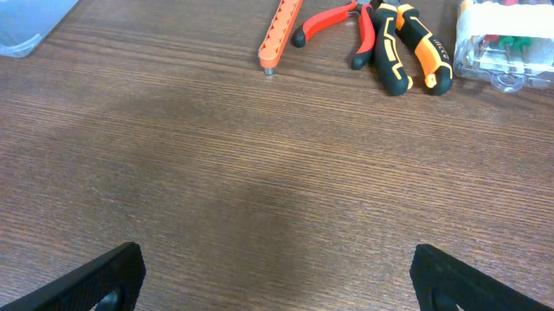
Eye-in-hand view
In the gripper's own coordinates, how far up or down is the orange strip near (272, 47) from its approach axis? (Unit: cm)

Up: 5 centimetres.

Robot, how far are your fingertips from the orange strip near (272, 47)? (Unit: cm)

Approx. 19 centimetres.

